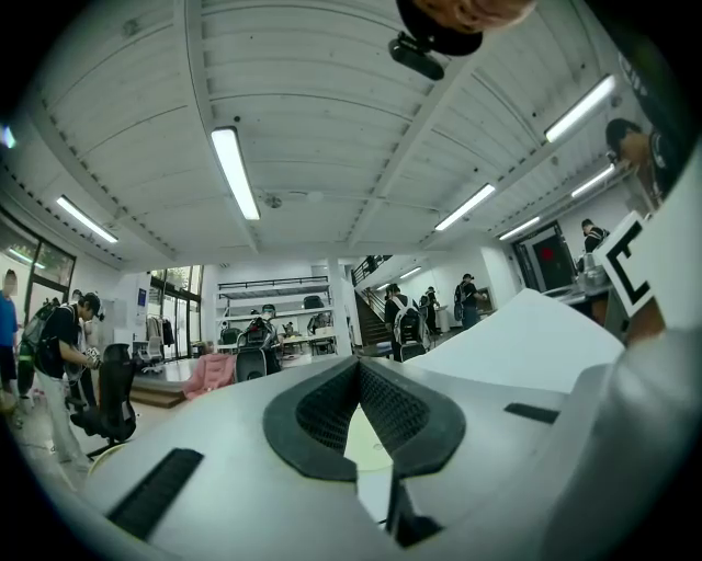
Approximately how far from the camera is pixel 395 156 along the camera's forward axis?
1.59m

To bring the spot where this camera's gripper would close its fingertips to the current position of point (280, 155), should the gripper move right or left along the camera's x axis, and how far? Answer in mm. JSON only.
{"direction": "left", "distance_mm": 791}

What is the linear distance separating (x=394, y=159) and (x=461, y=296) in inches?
129.76

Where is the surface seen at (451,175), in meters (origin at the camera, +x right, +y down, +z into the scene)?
(1.385, -1.474, 1.965)

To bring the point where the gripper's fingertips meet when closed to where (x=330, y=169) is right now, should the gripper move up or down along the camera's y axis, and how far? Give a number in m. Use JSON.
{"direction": "up", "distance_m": 1.335}

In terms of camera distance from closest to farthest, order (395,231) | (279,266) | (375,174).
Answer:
(375,174), (395,231), (279,266)

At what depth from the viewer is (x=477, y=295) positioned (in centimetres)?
332.9

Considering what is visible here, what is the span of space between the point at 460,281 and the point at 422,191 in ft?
10.31

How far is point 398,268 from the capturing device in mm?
5357

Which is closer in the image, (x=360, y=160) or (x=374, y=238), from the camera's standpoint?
(x=360, y=160)

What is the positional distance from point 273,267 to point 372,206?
6.14 metres

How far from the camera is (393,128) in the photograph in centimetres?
130.1

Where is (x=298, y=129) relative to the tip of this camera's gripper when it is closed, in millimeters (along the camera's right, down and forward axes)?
(-532, -1436, 1079)

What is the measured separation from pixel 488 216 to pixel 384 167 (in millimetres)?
3063

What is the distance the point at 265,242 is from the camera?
3.03m

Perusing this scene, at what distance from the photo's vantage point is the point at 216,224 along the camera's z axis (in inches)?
83.01

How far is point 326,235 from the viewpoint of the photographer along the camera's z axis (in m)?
3.18

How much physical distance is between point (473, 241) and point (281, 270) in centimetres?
727.9

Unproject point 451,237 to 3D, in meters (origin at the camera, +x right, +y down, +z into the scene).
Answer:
(2.611, -1.106, 4.061)

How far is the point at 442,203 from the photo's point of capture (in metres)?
2.60

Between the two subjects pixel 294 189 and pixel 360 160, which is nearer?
pixel 360 160

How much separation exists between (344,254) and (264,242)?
1.67m

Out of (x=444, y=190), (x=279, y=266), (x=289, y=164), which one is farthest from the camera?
(x=279, y=266)

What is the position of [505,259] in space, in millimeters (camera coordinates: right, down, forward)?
(4610, -576, 4046)

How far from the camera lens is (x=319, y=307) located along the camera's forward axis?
2685 millimetres

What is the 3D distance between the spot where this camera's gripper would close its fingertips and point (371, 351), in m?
2.57

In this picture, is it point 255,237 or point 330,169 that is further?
point 255,237
